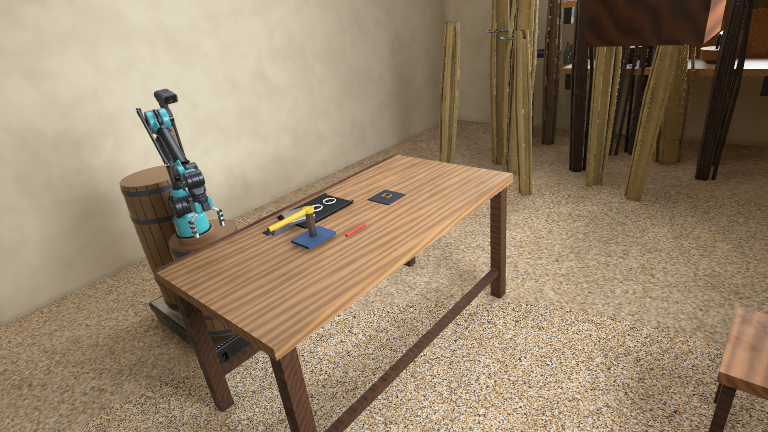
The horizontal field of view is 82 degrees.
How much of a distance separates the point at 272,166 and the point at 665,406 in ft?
12.70

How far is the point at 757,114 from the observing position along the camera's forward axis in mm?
4593

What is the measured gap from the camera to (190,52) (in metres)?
3.81

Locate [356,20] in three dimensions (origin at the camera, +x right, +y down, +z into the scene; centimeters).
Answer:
(-31.7, -225.4, 515.1)

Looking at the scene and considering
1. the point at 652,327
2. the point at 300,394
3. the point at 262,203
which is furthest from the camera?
the point at 262,203

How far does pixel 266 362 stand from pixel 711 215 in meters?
3.50

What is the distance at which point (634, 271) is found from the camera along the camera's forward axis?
2.97 meters

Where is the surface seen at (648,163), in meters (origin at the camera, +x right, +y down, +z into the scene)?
(2.182, -0.433, 3.685)

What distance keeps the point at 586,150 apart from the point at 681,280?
1984 mm

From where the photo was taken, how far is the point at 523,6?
3.97m

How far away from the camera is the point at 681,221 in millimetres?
3486

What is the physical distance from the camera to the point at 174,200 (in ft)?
7.54

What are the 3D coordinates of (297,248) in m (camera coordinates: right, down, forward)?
(-0.392, 0.147, 2.025)

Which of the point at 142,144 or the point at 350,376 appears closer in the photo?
the point at 350,376

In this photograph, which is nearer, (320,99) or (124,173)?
(124,173)

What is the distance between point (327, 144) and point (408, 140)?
145.2cm

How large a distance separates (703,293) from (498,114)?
2.68 meters

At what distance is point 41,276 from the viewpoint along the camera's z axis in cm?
332.4

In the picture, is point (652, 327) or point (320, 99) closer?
point (652, 327)

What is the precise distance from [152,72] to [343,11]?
226.6 centimetres

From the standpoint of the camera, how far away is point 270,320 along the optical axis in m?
1.57

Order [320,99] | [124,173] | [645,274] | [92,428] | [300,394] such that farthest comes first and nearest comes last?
1. [320,99]
2. [124,173]
3. [645,274]
4. [92,428]
5. [300,394]

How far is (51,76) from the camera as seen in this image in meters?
3.12
